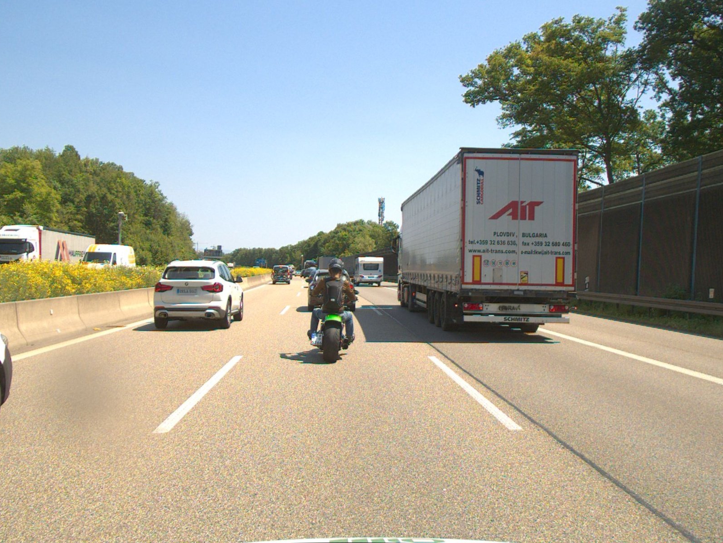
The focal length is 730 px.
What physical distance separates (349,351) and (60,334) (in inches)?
269

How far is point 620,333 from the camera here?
17.9 m

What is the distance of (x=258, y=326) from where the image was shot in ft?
64.0

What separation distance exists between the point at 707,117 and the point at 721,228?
30511 millimetres

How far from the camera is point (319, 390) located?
9.20 m

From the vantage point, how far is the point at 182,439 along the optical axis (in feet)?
21.5

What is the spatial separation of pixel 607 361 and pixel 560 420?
210 inches

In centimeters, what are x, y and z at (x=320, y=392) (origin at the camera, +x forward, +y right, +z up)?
(897, -50, -142)

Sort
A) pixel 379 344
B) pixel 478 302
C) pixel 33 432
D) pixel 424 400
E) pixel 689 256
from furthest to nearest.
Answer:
1. pixel 689 256
2. pixel 478 302
3. pixel 379 344
4. pixel 424 400
5. pixel 33 432

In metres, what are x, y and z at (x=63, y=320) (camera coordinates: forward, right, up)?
(16.30, -6.69, -1.05)

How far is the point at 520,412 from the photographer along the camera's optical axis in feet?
25.6

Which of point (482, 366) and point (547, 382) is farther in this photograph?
point (482, 366)

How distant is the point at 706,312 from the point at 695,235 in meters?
3.71

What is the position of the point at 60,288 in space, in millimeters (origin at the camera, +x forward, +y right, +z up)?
(17397, -7231, -380)

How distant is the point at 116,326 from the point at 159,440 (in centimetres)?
1355

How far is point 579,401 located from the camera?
8579mm

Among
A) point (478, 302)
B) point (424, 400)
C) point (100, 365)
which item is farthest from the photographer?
point (478, 302)

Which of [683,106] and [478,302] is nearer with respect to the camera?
[478,302]

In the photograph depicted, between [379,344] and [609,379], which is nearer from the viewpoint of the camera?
[609,379]

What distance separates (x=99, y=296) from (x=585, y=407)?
46.5 feet

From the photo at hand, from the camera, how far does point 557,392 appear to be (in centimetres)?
933

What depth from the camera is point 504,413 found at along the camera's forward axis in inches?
310

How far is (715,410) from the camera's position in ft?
27.0
